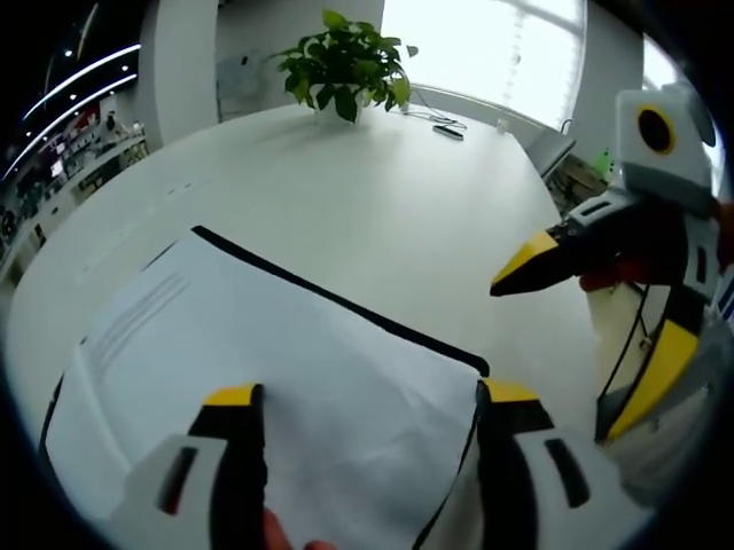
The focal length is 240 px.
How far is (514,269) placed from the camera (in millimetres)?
115

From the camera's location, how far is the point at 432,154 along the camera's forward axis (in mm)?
460

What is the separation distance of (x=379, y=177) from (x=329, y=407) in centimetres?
31.0

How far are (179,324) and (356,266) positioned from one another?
15.2 centimetres

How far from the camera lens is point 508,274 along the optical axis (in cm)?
11.7

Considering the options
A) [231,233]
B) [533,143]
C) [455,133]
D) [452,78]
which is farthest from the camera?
[452,78]

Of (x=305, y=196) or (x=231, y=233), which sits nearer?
(x=231, y=233)

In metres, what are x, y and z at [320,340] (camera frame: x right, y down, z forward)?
(-0.030, 0.040, 0.141)

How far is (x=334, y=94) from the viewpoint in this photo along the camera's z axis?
46.7cm

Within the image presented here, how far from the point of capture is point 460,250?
0.234 metres

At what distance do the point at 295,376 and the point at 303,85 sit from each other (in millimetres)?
636

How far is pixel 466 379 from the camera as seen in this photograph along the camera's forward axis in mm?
127

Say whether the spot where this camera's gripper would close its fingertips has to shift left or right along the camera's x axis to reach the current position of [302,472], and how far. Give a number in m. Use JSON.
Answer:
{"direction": "left", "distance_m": 0.037}

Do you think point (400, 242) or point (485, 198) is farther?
point (485, 198)

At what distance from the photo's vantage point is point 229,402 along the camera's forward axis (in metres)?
0.074

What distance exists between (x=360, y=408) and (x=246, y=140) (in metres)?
0.626

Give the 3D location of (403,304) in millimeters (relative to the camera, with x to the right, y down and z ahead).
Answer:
(25, 22, 181)

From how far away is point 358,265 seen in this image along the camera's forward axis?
205 millimetres

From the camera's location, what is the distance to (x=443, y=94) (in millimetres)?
1562

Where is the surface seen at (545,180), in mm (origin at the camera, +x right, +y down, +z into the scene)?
(518, -279, 535)

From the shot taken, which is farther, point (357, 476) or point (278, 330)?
point (278, 330)

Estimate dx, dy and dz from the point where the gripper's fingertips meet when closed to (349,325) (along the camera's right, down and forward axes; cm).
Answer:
(-1.6, -2.7, 3.3)

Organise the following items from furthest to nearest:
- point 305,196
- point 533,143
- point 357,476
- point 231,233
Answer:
point 533,143 > point 305,196 > point 231,233 > point 357,476

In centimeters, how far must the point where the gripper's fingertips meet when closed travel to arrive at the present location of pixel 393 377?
1.4

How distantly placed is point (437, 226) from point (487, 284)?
0.091m

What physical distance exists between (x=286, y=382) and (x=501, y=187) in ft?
1.492

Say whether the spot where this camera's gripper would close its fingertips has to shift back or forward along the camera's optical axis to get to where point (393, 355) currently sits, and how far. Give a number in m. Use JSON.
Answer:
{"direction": "forward", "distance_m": 0.021}
